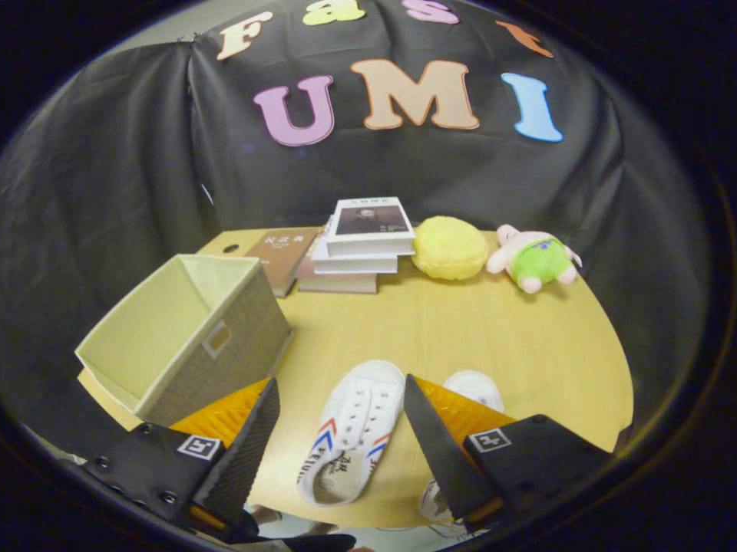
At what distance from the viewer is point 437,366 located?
13.42 inches

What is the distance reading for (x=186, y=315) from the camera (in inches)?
14.33

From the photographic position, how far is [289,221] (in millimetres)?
991

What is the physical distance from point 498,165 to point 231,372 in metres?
0.909

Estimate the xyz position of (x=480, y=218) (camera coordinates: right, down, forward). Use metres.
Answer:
(0.393, -0.231, 0.796)

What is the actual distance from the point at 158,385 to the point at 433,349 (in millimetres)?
361

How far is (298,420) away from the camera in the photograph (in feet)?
0.892

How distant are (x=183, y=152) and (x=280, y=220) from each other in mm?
585

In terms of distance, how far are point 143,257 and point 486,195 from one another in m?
1.271

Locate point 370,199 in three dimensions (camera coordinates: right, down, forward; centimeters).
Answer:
(0.9, -25.4, 70.1)

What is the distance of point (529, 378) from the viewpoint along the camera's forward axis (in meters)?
0.291

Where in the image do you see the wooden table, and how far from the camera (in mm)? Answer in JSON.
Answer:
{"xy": [537, 345], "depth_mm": 338}

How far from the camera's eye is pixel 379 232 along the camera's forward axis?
48.5cm

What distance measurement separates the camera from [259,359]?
0.313m

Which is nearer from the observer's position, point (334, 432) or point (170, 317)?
point (334, 432)

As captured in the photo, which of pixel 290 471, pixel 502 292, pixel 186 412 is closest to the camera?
pixel 186 412

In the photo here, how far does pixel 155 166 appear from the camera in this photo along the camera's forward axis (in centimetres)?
63.1

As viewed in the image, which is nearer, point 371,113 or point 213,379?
point 213,379
